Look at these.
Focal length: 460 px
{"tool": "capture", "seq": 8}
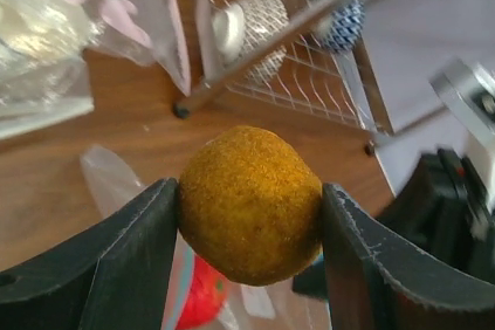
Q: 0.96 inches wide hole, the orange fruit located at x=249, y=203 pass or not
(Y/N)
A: N
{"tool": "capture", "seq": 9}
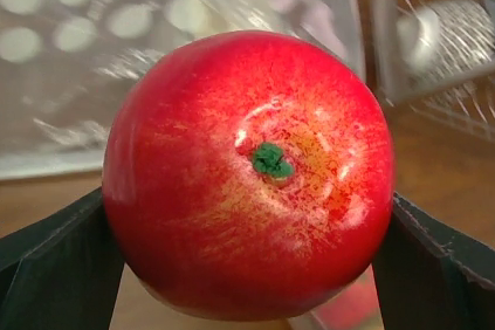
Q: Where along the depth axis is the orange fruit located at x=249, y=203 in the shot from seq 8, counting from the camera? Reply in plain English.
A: Roughly 5.0 inches from the viewpoint.
